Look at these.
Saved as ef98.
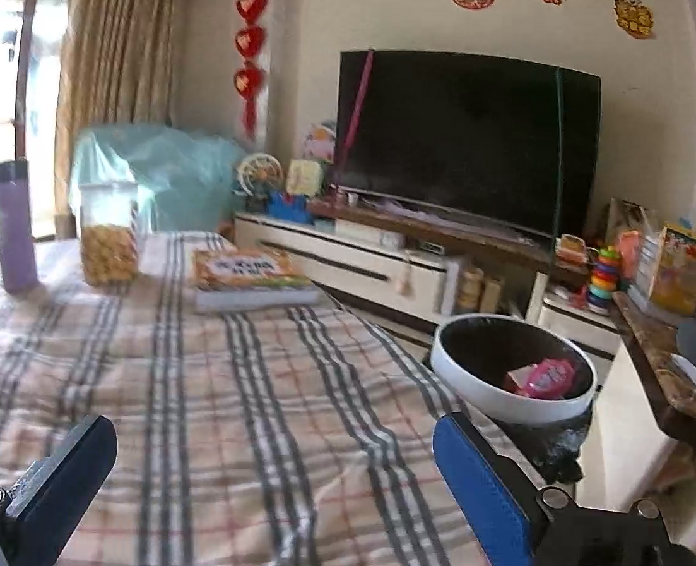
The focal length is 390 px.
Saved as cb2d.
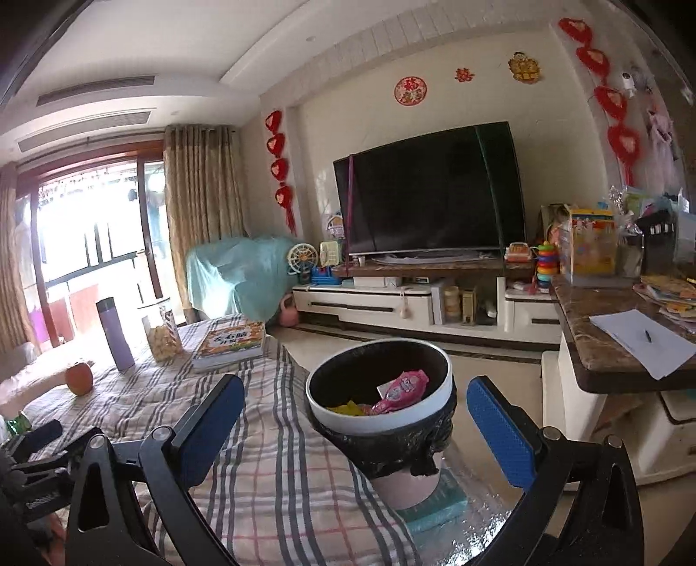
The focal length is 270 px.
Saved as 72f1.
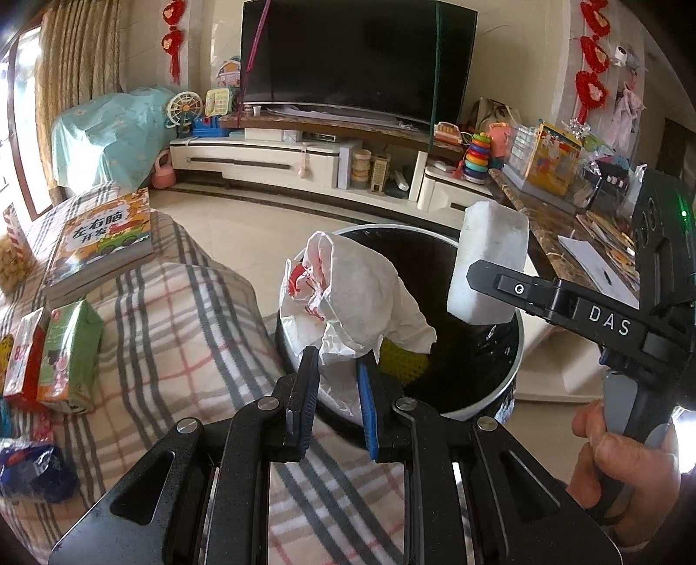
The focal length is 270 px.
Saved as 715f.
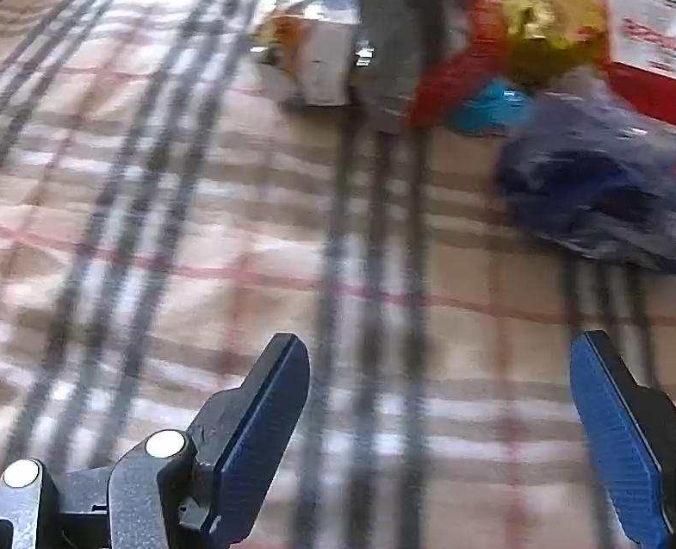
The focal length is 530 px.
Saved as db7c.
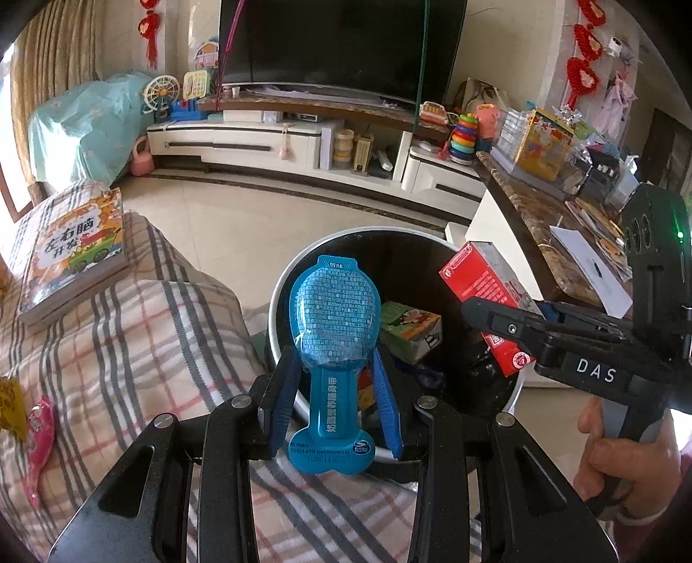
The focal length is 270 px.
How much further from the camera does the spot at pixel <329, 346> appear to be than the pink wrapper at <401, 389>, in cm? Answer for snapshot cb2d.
~139.6cm
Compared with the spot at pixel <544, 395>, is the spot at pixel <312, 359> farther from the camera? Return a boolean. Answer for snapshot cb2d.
true
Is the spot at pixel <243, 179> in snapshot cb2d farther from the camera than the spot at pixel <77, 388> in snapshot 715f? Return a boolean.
true
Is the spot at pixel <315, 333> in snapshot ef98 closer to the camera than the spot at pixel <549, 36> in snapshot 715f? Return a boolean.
false
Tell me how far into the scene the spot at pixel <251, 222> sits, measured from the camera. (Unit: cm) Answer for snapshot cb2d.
~288.0cm
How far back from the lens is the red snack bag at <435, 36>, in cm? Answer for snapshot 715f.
~14.0cm
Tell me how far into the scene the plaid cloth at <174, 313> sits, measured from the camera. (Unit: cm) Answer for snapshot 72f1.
~18.8cm
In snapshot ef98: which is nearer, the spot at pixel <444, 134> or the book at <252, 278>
the book at <252, 278>
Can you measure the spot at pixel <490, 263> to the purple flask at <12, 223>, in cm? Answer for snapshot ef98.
~167.7cm
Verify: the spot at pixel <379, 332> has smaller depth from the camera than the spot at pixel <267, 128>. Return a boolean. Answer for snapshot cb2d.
true
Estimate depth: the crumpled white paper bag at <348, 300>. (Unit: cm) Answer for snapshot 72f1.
~10.5cm
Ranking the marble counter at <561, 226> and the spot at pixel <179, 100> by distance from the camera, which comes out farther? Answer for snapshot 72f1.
the spot at pixel <179, 100>
